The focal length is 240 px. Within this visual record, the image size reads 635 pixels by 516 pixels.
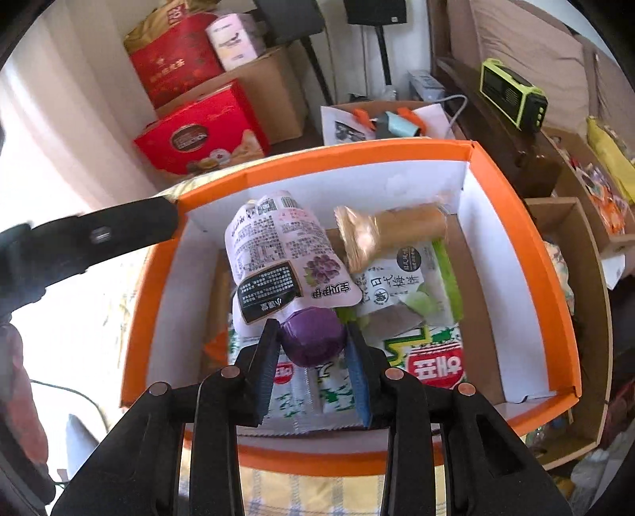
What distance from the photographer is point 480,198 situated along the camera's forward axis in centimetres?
13.8

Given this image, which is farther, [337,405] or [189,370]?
[189,370]

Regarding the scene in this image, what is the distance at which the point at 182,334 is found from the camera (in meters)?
0.166

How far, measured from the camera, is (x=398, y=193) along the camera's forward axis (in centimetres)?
18.0

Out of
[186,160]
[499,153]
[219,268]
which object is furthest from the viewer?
[186,160]

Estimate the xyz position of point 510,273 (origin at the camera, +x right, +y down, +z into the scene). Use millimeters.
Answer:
(118, 6, 109)

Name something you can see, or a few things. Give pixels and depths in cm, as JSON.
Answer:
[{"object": "white drink pouch", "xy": [277, 246], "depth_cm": 14.3}, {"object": "gold-wrapped roll", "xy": [389, 230], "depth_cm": 14.3}, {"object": "orange box", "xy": [317, 158], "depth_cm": 16.5}]

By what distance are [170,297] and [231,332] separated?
0.061 metres

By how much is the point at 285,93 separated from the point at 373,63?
44.5 centimetres

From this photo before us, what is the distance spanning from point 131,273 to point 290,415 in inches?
11.53

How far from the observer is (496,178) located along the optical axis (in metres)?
0.112

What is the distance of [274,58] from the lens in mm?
431

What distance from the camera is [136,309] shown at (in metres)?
0.130

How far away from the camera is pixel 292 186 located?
184 mm

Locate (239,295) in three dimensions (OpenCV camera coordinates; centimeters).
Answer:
(-4.0, 1.8, 13.2)

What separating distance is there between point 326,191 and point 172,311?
0.492ft

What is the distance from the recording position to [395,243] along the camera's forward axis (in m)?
0.144

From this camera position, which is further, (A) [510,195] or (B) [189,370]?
(B) [189,370]
